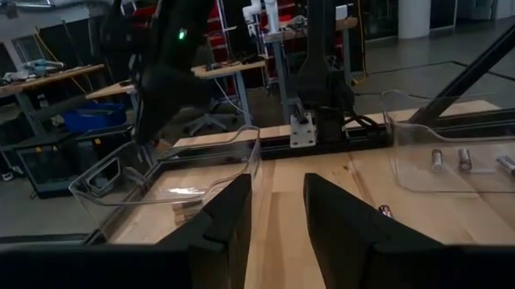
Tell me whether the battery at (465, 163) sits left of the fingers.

no

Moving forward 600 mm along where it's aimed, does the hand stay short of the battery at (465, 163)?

no

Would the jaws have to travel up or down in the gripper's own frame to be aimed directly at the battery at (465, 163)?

down

